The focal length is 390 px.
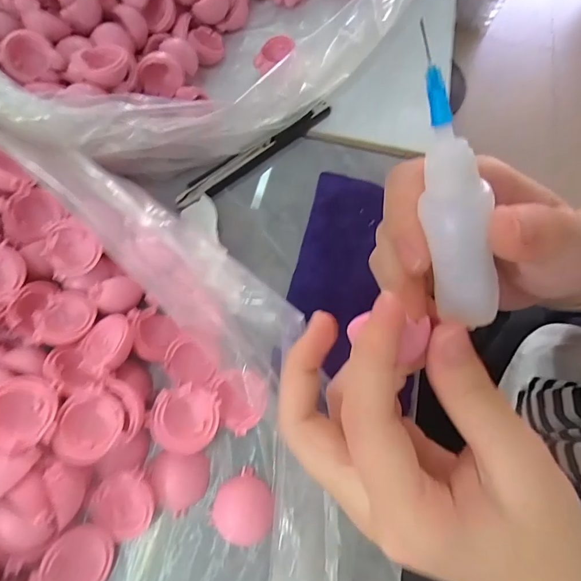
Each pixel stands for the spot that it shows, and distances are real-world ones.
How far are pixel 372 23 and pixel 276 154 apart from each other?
5.43 inches

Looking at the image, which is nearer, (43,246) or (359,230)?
(43,246)

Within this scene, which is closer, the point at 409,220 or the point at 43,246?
the point at 409,220

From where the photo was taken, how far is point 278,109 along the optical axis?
262 millimetres

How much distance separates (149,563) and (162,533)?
1.3 centimetres

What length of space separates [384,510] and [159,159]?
0.696ft

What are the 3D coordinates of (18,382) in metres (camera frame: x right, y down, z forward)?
(-0.122, 0.041, 0.172)

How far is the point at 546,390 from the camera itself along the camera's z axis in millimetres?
282

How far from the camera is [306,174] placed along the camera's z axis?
0.883 feet

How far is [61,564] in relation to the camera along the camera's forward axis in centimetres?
17.4

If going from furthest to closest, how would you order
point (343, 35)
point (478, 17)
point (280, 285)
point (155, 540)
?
1. point (478, 17)
2. point (343, 35)
3. point (280, 285)
4. point (155, 540)

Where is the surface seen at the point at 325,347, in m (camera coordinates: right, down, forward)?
(0.013, 0.022, 0.159)

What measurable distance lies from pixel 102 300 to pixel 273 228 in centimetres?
11.2

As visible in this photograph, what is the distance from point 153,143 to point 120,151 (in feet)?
0.064

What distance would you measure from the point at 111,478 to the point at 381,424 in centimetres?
13.9

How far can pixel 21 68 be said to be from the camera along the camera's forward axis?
22.2 cm

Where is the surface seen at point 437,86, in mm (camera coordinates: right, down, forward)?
(44, -62, 118)

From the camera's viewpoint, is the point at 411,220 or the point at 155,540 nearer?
the point at 411,220

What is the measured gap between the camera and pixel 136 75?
235 millimetres

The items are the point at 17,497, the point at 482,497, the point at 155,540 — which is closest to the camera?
the point at 482,497

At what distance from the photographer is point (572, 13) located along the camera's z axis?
186.9 centimetres

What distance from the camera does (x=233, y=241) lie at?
247 mm

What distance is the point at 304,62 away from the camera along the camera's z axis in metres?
0.277
